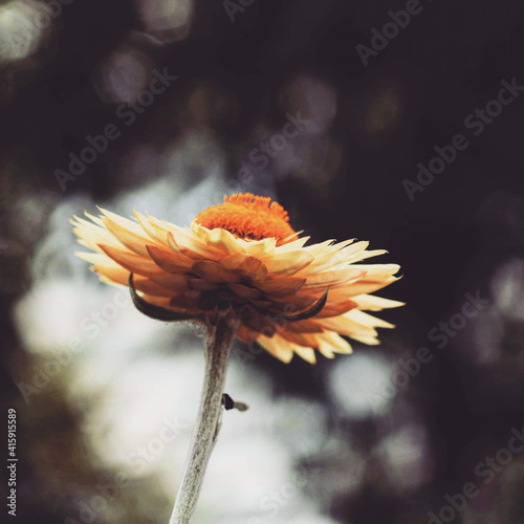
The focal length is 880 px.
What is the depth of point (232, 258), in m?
0.131
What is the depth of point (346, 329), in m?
0.151
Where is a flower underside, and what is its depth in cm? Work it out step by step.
Position in the image: (245, 276)
Edge pixels: (75, 232), (399, 304)
Size in the image = √((399 − 75)² + (304 − 232)²) = 332 px
Actual size ≈ 5.3 cm
Distance from the camera = focal length × actual size / size in the image = 880 × 5.3 / 332 = 14.0 cm
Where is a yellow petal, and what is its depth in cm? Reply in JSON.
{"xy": [287, 262], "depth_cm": 13.1}
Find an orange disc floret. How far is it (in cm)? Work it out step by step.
Position in the image: (248, 218)
Edge pixels: (199, 213), (293, 230)
Size in the image = √((293 − 199)² + (230 − 213)²) = 96 px
Actual size ≈ 1.6 cm
Distance from the camera = focal length × actual size / size in the image = 880 × 1.6 / 96 = 14.7 cm
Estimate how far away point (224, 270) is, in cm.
13.4
